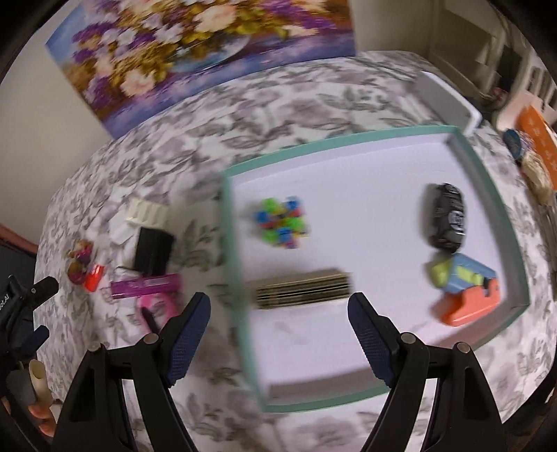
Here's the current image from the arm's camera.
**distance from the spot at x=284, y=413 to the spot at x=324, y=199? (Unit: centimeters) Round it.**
roughly 21 cm

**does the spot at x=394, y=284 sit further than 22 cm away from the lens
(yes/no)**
no

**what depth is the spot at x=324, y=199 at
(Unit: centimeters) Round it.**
About 20 cm from the camera.

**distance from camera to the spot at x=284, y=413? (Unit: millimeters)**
148 mm or so.

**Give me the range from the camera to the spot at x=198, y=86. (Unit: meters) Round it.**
Depth: 0.33 m.

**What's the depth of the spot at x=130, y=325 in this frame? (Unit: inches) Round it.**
8 in from the camera.

